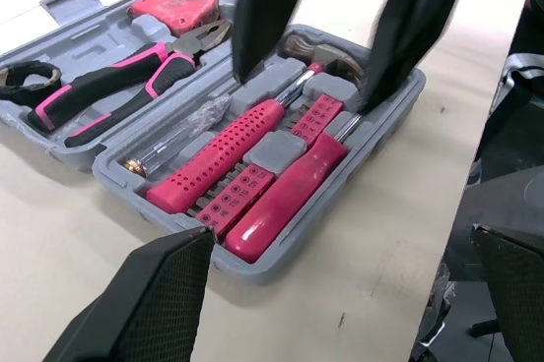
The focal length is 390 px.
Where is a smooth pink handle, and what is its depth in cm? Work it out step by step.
Pixel: (261, 224)
Opposite edges: (272, 185), (298, 209)
Span in the image = √((298 - 272)² + (209 - 185)²) = 35 px
True span ≈ 1.8 cm
Depth = focal length × true span / span in the image = 390 × 1.8 / 35 = 20.1 cm
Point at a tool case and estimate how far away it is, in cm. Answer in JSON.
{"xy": [93, 40], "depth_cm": 27.9}
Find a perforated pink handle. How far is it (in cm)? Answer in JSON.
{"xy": [187, 185], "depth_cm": 19.8}
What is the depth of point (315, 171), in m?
0.204
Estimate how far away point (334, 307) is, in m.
0.175
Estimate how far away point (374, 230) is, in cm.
19.9
